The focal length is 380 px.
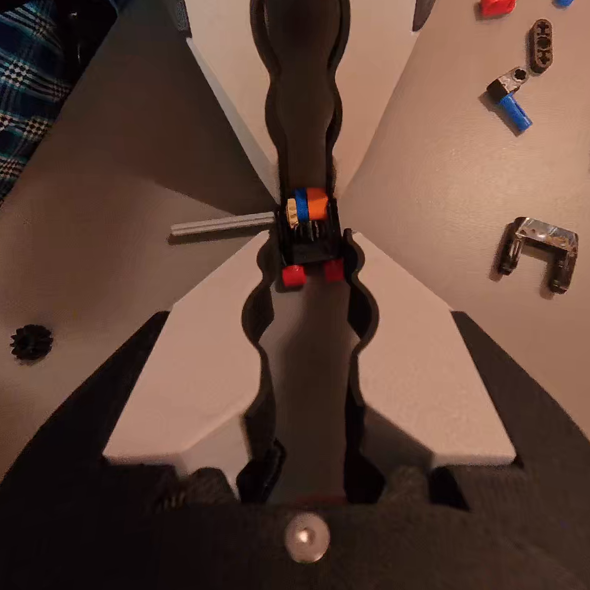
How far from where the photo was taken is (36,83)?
0.153 m

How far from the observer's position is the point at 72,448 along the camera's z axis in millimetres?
67

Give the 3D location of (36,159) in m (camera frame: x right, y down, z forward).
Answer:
(-0.110, -0.060, 0.165)

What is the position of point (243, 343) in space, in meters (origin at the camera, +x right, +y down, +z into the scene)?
(-0.011, 0.010, 0.085)

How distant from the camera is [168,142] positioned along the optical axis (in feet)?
0.532

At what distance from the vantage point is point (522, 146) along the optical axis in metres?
0.153

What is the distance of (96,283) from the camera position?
6.19 inches

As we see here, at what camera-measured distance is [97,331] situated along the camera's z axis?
15.5 cm

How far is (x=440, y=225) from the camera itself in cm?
15.1

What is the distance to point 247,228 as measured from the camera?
15.7cm

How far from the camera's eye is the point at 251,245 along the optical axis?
0.119 m
